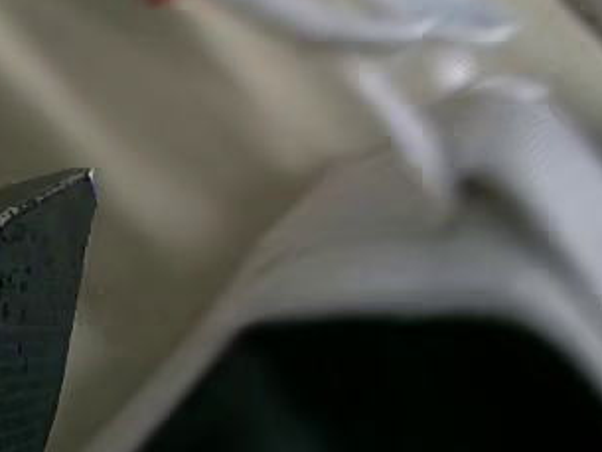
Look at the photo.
Work out how far pixel x=204, y=135 is from the camera's viewpoint. Answer in centimeters.
17 cm.
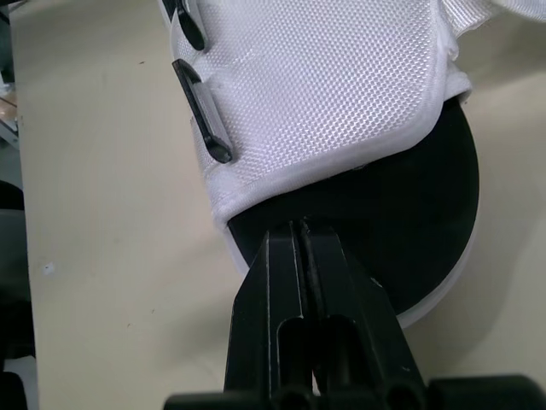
Work out how far pixel x=399, y=75 is from the camera's viewpoint. Answer in centimeters.
10 cm.
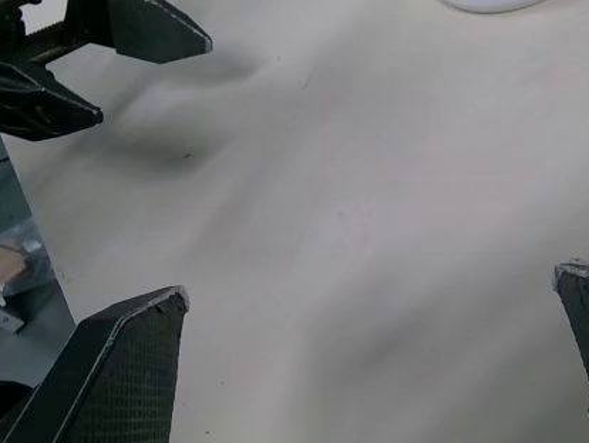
Work out how far pixel x=117, y=89 is from the camera's viewpoint. Answer in centimeters.
32 cm.
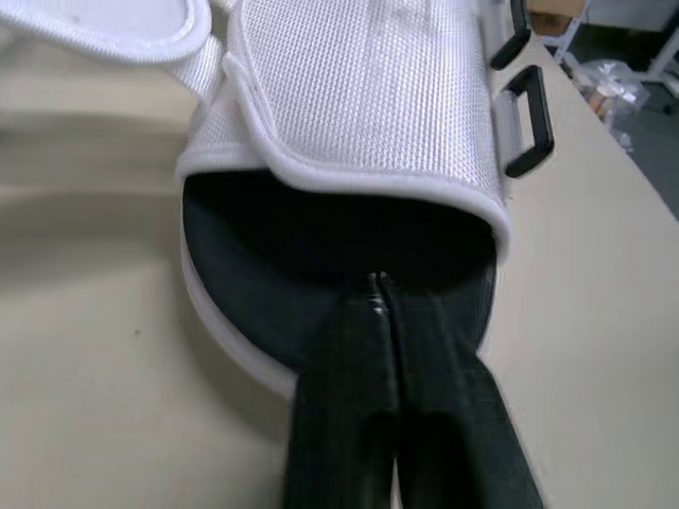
Work out how far pixel x=248, y=242 is from the camera's viewpoint. Answer in centimeters.
11 cm.
